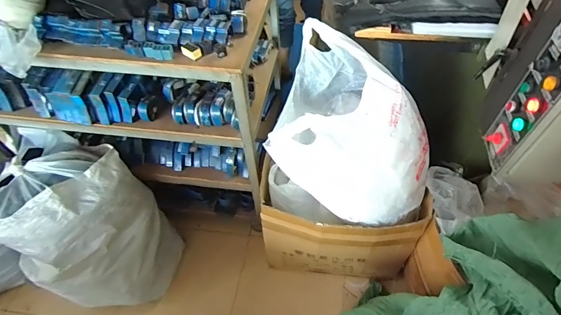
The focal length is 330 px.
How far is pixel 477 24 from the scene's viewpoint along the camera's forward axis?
0.97 m

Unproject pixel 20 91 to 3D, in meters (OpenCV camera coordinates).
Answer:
(-0.824, -0.208, 1.127)

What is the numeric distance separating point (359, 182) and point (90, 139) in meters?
1.13

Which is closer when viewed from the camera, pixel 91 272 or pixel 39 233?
pixel 39 233

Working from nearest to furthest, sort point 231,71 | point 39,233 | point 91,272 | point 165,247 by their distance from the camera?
point 231,71 → point 39,233 → point 91,272 → point 165,247

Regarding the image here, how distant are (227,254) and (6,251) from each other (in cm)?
83.8

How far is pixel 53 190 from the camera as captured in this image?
1114 millimetres

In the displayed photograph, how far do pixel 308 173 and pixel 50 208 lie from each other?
82.9cm

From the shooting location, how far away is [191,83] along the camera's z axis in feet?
4.18

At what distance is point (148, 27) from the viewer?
3.197 feet

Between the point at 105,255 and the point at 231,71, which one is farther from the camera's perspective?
the point at 105,255

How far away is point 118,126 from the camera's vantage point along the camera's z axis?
1.19m

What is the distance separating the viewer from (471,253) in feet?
2.47

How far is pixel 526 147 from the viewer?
72.1 cm

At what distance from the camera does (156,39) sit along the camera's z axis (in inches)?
38.22

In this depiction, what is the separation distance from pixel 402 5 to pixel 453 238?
0.75 meters

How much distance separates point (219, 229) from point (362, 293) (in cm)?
73.5

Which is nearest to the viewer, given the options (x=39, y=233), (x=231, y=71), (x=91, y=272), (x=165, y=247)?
(x=231, y=71)

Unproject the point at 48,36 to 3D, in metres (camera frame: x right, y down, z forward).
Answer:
(-0.626, -0.327, 0.956)

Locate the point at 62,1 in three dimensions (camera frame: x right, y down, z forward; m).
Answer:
(-0.596, -0.430, 0.970)

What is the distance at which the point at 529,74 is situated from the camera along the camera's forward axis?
0.72m

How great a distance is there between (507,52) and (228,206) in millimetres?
1246

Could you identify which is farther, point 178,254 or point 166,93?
point 178,254
